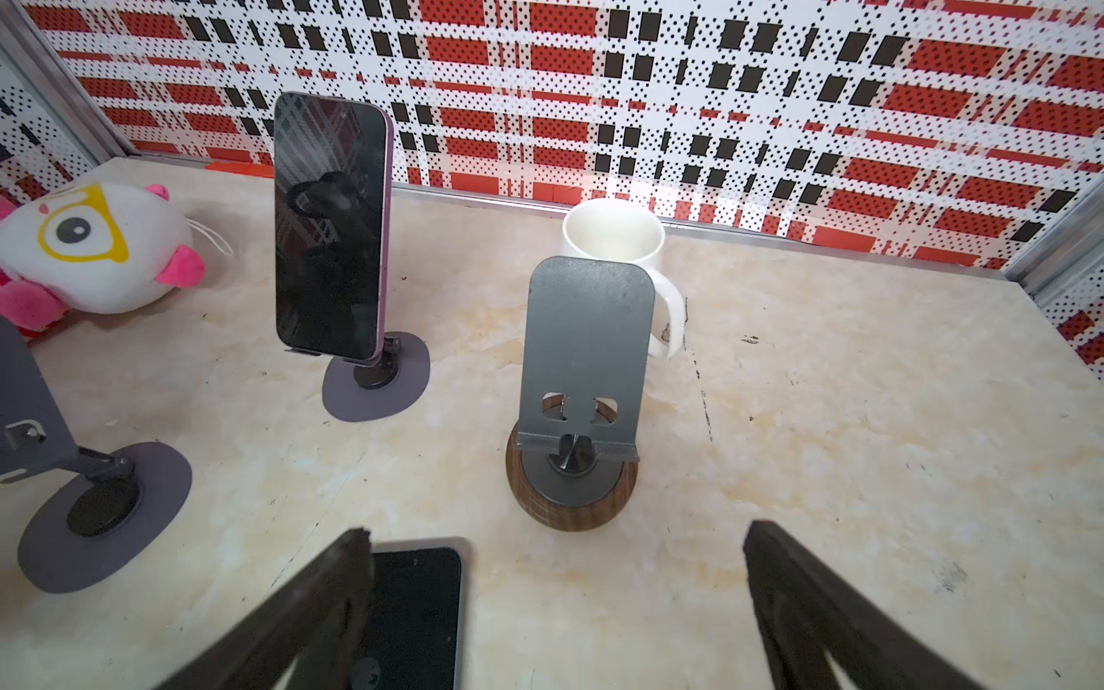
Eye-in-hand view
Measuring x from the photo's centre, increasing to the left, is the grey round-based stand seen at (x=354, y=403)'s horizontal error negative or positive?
Positive.

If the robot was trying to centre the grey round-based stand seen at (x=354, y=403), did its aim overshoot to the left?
No.

